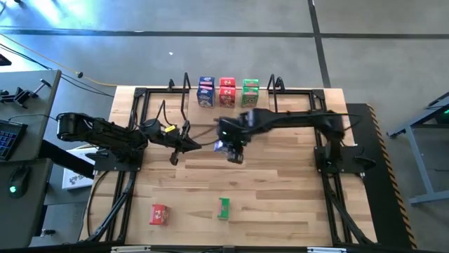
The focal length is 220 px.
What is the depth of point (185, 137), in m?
0.872
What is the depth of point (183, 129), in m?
0.913
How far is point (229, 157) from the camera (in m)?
0.796
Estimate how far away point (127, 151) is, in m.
0.898
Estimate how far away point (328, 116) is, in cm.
71.3
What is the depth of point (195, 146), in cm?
87.6
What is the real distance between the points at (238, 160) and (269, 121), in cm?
20.4
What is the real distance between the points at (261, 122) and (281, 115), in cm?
6.7
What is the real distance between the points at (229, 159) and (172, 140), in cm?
21.9
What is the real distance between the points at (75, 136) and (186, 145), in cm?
36.2
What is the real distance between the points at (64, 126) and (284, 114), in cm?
66.6
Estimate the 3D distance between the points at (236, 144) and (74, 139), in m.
0.529
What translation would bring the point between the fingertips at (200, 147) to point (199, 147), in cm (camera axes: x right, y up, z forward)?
-0.5, 0.1, -0.6
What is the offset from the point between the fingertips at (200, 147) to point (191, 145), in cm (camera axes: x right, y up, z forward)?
-3.7, 0.6, -1.0
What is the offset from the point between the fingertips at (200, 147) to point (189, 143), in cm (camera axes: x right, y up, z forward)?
-4.5, 1.6, 0.4
